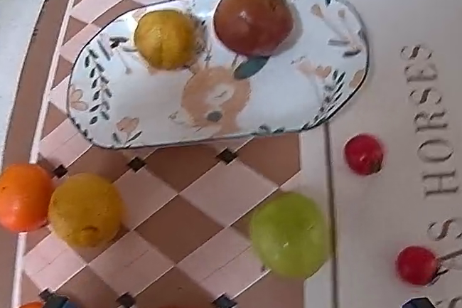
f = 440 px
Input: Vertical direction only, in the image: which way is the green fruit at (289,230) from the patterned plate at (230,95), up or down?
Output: down
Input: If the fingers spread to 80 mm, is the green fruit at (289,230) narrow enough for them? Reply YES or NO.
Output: YES
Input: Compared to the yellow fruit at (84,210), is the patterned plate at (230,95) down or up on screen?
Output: up
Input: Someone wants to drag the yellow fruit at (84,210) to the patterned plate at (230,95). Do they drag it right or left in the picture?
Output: right
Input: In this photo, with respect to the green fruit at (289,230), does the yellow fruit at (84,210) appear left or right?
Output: left
